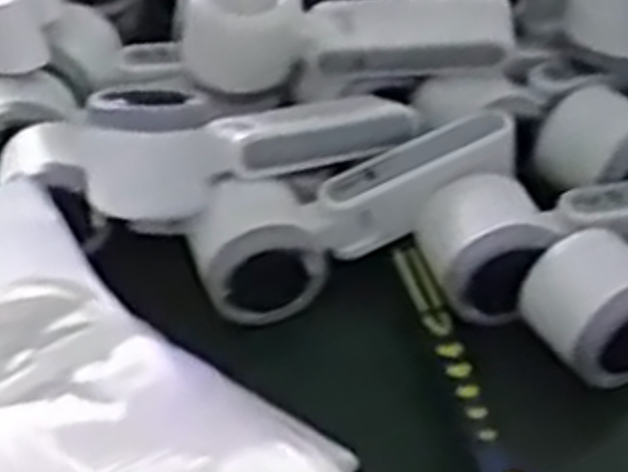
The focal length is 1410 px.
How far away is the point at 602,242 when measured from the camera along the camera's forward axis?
657 millimetres

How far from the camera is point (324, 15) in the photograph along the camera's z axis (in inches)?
28.61

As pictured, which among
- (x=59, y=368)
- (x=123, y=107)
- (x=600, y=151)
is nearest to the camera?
(x=59, y=368)

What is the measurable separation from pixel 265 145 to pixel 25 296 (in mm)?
143

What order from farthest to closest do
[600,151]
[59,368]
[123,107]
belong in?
[600,151] > [123,107] > [59,368]

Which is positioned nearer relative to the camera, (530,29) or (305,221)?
(305,221)

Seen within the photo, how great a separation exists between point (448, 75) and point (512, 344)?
0.148m

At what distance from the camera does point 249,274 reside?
2.256ft

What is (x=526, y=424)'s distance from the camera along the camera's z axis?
716 mm

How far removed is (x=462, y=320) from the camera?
0.678 meters

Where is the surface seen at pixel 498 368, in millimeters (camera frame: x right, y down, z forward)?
(89, 65, 701)

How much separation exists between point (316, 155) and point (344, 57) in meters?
0.052

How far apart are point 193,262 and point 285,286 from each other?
50mm

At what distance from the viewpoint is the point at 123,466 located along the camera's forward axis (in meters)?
0.559

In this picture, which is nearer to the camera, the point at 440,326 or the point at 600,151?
the point at 440,326

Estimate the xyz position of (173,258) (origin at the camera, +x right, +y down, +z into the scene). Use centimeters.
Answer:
(-7.1, 1.1, 71.8)

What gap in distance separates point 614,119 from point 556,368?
151mm

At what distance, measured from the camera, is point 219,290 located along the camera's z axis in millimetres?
673

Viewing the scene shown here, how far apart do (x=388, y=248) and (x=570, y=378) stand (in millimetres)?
107

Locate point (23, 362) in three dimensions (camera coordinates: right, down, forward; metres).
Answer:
(-0.125, 0.055, 0.601)

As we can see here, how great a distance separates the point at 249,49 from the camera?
2.383ft

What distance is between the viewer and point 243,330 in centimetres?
67.6

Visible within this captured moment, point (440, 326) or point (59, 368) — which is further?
point (440, 326)
